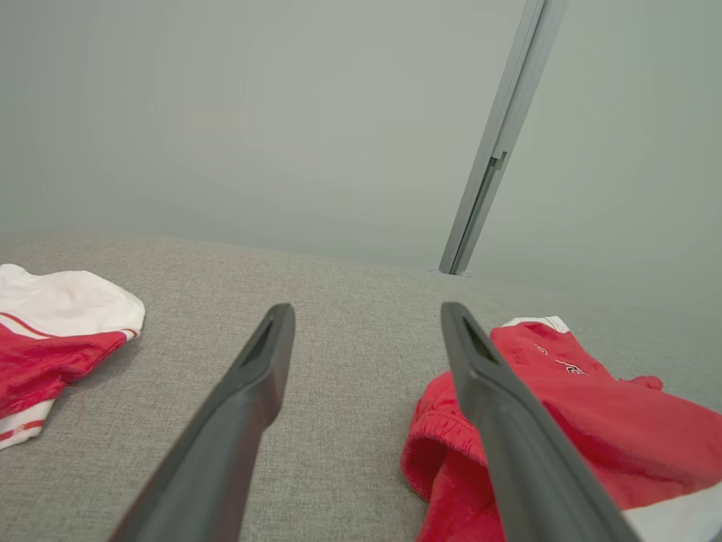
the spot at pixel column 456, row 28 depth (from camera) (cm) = 59.7
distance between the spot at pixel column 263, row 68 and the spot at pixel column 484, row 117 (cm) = 38.5
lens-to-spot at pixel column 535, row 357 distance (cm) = 27.2
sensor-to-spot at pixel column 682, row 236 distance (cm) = 79.0
